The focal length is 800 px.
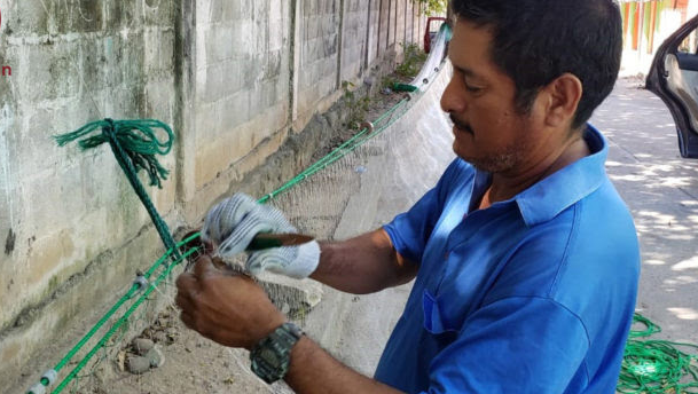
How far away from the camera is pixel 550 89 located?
139cm

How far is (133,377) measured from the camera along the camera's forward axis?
347cm

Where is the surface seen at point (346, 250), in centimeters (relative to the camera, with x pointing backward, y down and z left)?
(-193, 13, 1)

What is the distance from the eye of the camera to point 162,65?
162 inches

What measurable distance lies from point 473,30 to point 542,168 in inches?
11.7

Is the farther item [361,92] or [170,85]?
[361,92]

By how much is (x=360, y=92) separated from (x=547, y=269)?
425 inches

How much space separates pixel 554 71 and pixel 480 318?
0.44 meters

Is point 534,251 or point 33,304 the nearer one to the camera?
point 534,251

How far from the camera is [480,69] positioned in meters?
1.41

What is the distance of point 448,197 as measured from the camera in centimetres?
187

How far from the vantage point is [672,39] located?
28.8 feet

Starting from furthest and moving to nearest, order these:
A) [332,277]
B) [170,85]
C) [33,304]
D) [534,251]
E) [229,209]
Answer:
[170,85] > [33,304] > [332,277] > [229,209] > [534,251]

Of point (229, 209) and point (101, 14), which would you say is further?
point (101, 14)

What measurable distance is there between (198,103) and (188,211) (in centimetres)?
68

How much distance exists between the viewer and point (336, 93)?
10.2 meters

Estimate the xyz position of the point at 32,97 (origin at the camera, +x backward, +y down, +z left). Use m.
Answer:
(-2.85, -0.36, 1.15)

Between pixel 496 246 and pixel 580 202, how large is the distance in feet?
0.53

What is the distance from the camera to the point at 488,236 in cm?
147

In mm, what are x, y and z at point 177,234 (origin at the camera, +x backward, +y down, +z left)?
(-4369, 206, 950)

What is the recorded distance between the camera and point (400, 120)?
4.22 m

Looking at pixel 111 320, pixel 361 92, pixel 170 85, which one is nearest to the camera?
pixel 111 320

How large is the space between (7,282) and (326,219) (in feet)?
5.03
